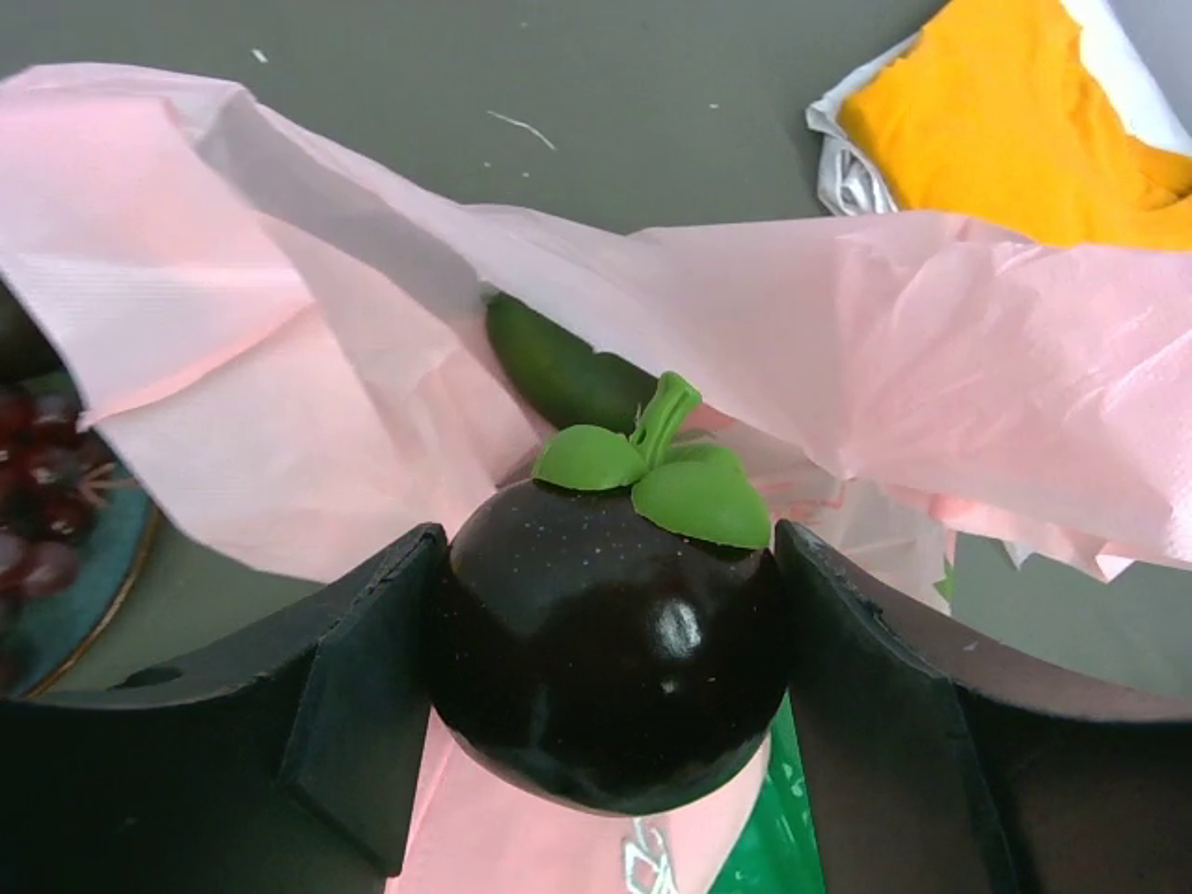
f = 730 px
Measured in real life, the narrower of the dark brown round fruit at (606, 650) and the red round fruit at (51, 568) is the red round fruit.
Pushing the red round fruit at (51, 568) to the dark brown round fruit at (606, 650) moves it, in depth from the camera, closer
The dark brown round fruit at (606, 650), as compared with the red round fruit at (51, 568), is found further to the right in the image.
